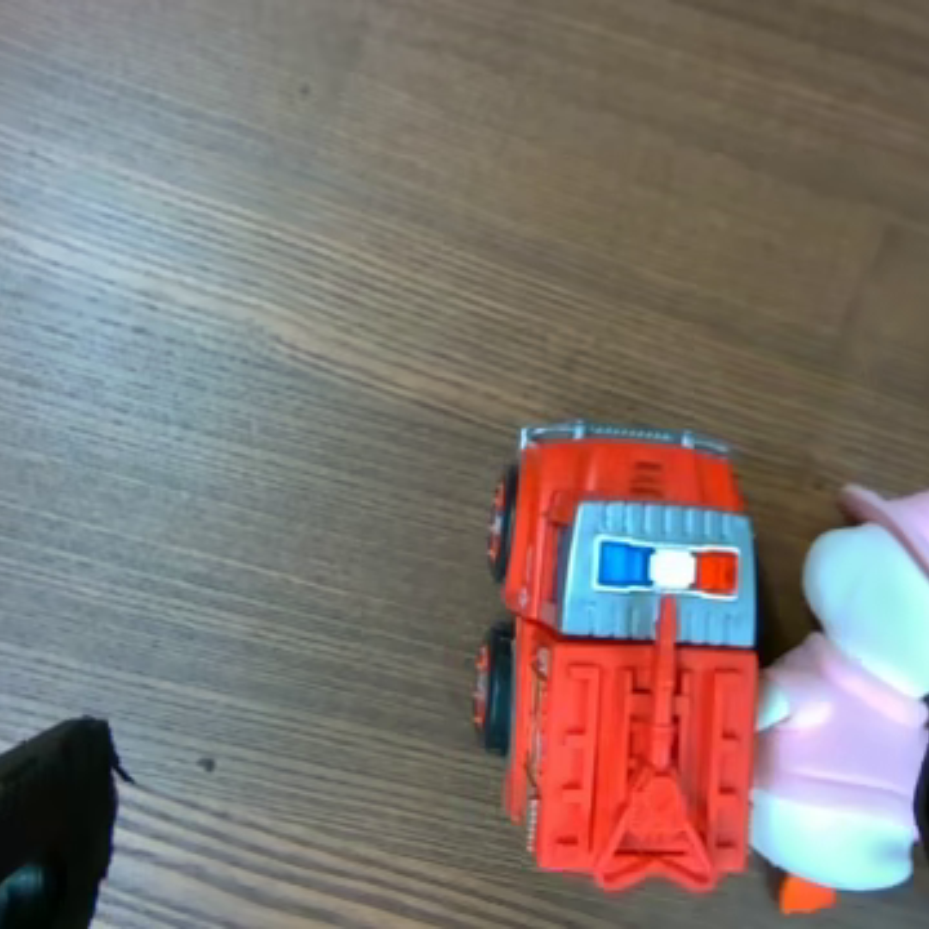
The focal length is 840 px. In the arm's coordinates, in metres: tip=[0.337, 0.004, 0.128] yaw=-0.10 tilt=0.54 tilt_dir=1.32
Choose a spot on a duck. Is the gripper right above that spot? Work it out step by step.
Duck: pixel (891, 685)
Going straight down, the gripper lands at: (473, 623)
Gap right in the image ≈ 0.101 m
Gap up in the image ≈ -0.010 m
Image right, in the arm's axes = (cos(yaw), sin(yaw)) = (cos(-0.10), sin(-0.10)) = (0.995, -0.100)
Image up, in the arm's axes = (-sin(yaw), cos(yaw)) = (0.100, 0.995)
Move = gap right · image right + gap up · image up = 0.101 · (0.995, -0.100) + (-0.010) · (0.100, 0.995) = (0.099, -0.020) m
New position = tip + move = (0.337, 0.004) + (0.099, -0.020) = (0.436, -0.016) m
Length of the move = √(0.099² + (-0.020)²) = 0.101 m
Lined up (within 0.02 m)? 0.101 ≥ 0.02, so no
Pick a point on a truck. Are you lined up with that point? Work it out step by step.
Truck: pixel (618, 646)
Going straight down, the gripper lands at: (473, 623)
Gap right in the image ≈ 0.027 m
Gap up in the image ≈ 0.004 m
Image right, in the arm's axes = (cos(yaw), sin(yaw)) = (cos(-0.10), sin(-0.10)) = (0.995, -0.100)
Image up, in the arm's axes = (-sin(yaw), cos(yaw)) = (0.100, 0.995)
Move = gap right · image right + gap up · image up = 0.027 · (0.995, -0.100) + 0.004 · (0.100, 0.995) = (0.027, 0.001) m
New position = tip + move = (0.337, 0.004) + (0.027, 0.001) = (0.364, 0.005) m
Length of the move = √(0.027² + 0.001²) = 0.027 m
Lined up (within 0.02 m)? 0.027 ≥ 0.02, so no
